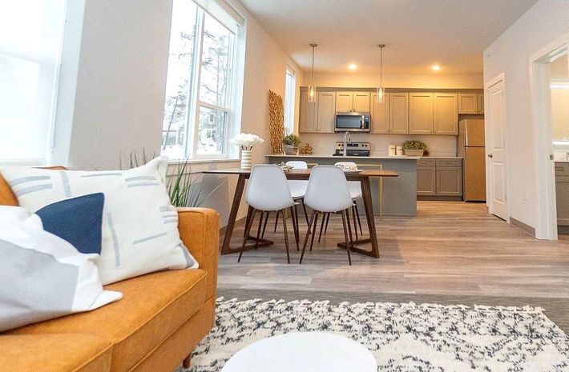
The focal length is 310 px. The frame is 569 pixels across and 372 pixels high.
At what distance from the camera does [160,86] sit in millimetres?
2604

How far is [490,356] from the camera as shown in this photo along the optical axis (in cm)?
132

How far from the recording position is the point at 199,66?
328 centimetres

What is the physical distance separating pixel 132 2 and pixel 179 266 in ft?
6.81

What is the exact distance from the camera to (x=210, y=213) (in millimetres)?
1313

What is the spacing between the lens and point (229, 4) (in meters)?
3.75

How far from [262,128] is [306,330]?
3.90m

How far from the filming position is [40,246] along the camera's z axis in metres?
0.79

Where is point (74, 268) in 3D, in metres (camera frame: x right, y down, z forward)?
(-0.56, 0.22, 0.84)

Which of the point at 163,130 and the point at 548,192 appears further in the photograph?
the point at 548,192

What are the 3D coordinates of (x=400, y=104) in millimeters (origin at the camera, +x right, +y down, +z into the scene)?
(2696, -1903, 7293)

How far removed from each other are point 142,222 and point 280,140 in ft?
15.8

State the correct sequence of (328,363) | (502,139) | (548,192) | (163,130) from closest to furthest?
(328,363), (163,130), (548,192), (502,139)

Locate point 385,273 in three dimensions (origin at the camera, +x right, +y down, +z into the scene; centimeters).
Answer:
(78, 68, 244)

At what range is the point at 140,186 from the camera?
1.21m

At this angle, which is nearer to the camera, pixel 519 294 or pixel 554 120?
pixel 519 294

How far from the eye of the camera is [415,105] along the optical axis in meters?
7.25

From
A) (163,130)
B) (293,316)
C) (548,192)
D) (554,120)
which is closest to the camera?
(293,316)

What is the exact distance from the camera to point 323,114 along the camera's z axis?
7.47 meters

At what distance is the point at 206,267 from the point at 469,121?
7.24m

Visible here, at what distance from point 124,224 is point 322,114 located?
6.79 meters

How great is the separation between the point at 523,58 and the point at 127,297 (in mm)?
5148

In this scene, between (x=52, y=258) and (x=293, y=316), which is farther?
(x=293, y=316)
